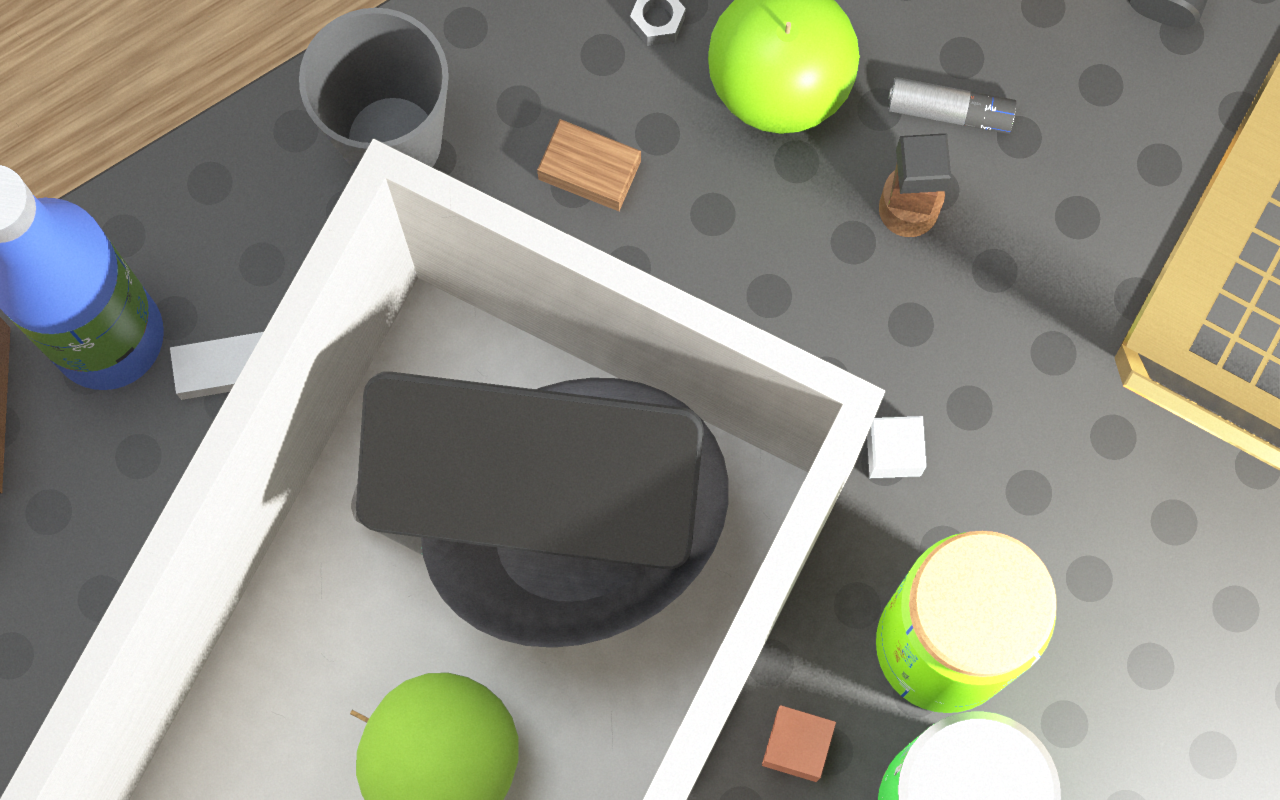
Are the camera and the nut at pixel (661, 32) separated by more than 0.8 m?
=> yes
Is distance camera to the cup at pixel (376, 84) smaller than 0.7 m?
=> no
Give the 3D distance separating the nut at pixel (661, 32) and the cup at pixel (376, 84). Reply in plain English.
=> Around 0.15 m, point to point.
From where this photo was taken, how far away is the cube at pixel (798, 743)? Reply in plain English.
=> Estimated at 1.20 m.
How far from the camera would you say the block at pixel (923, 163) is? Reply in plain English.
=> 1.21 m.
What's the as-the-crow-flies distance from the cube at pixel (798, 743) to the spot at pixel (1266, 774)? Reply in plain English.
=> About 0.24 m, straight-line.
